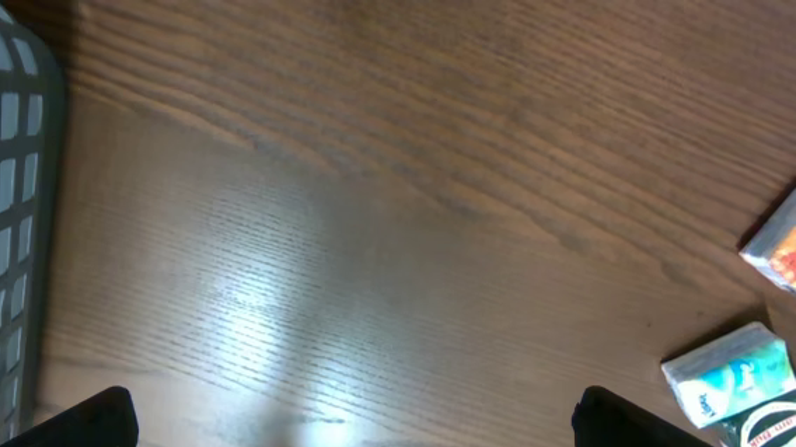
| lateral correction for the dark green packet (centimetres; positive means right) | +31 |
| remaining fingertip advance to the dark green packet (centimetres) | 18 |
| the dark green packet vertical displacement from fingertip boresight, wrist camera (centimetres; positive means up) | -21 |
